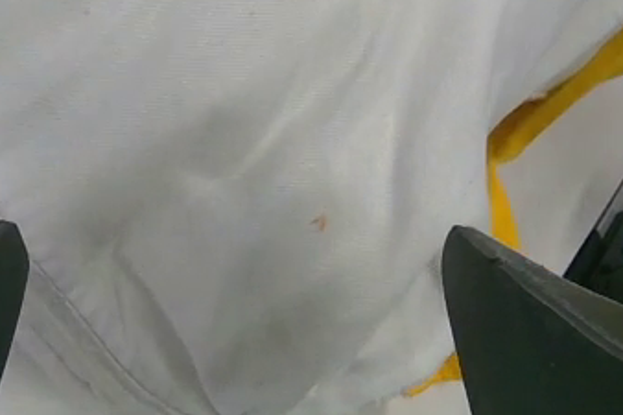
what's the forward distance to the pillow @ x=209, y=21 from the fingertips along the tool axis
2.1 in.
